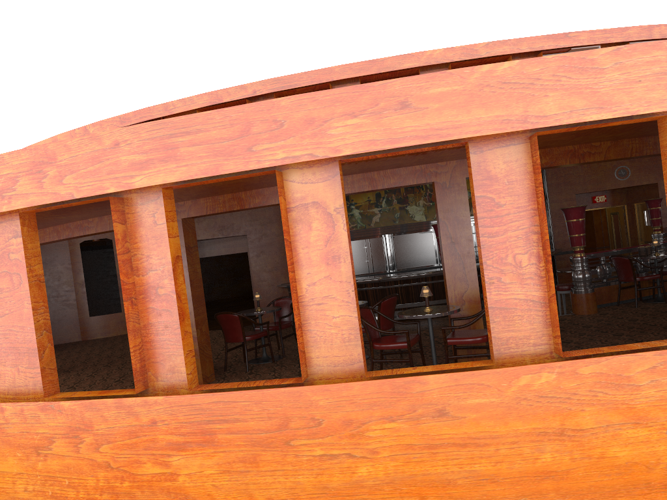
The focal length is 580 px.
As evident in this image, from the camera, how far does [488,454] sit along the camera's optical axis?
3.67 m

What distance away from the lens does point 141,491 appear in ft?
13.6

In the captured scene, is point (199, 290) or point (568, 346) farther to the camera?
point (199, 290)

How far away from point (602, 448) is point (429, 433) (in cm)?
108

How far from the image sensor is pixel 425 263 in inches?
633

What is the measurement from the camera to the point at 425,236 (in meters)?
16.1

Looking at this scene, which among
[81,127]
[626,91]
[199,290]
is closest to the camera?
[626,91]

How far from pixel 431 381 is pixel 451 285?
2.73 m

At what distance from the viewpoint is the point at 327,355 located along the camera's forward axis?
13.2ft

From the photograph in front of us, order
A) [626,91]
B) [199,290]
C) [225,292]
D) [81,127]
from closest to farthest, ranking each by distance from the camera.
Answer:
[626,91] → [199,290] → [81,127] → [225,292]

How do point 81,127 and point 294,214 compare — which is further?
point 81,127

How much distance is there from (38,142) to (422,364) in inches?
244

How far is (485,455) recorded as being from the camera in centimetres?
367

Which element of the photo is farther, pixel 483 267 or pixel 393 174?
pixel 393 174

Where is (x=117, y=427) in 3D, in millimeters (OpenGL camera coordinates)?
(-1560, -1225, -4174)

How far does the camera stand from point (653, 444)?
3606 mm

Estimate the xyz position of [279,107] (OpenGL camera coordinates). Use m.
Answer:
(-0.35, 0.98, -3.76)

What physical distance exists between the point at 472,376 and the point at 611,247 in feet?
50.9

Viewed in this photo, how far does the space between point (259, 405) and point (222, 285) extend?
974 inches

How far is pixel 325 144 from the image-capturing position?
3.72 metres

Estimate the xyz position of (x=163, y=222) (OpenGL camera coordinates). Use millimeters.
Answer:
(-1240, 256, -4220)

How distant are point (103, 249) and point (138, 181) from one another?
2151cm

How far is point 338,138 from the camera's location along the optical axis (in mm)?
3714
